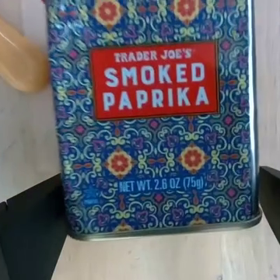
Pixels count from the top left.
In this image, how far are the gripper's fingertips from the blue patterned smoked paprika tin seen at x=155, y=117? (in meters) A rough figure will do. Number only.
0.04
